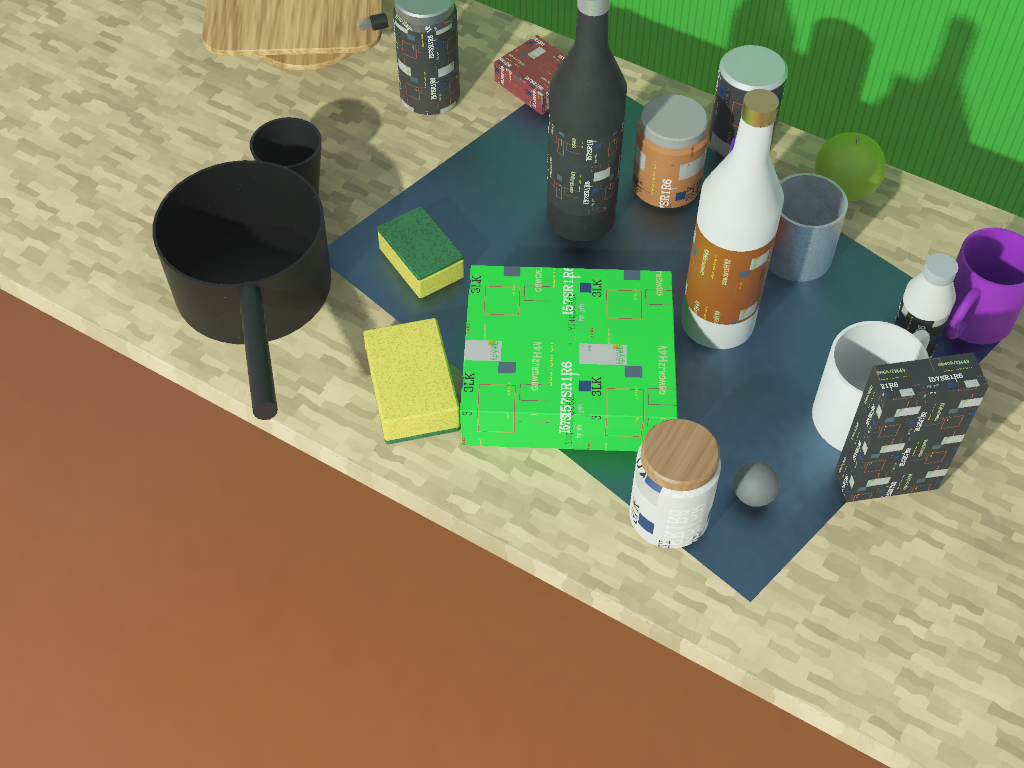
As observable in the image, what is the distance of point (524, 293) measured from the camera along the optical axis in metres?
1.35

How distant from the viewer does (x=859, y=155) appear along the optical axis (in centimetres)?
145.4

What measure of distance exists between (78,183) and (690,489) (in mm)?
792

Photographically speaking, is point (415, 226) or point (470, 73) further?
point (470, 73)

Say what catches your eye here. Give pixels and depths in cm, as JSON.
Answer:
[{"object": "plug", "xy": [373, 22], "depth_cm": 151.0}]

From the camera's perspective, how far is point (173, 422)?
244.5cm

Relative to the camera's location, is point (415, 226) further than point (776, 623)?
Yes

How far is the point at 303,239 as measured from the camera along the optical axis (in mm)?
1468

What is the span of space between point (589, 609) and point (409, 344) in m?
1.00

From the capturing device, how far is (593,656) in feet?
7.16

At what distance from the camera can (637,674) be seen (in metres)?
2.17

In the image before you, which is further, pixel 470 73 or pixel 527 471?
pixel 470 73

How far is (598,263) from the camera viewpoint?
1.45 metres

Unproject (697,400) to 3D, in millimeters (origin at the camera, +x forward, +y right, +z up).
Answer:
(1350, 184, -16)

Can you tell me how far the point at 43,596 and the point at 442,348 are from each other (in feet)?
3.96

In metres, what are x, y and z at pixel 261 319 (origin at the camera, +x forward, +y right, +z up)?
(1.281, -0.235, 0.061)

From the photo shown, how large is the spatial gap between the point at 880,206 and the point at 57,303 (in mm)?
890

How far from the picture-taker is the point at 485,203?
4.936ft
